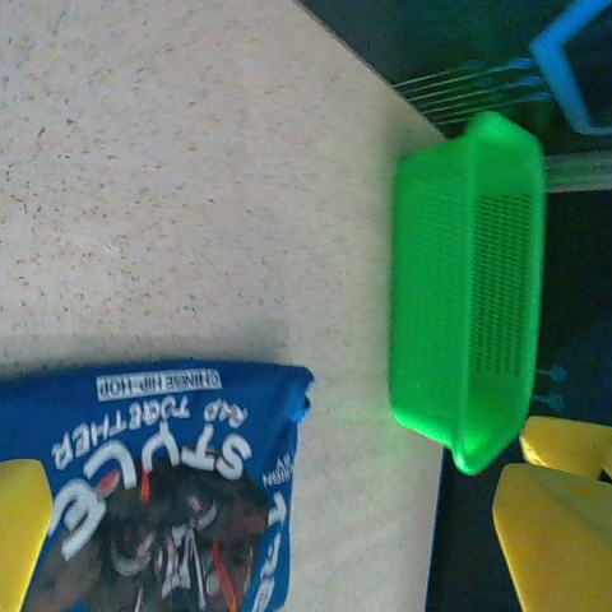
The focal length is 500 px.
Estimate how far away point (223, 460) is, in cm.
34.6
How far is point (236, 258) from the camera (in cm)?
37.5
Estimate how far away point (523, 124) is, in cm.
57.8
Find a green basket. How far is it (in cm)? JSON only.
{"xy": [469, 207], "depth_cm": 46.2}
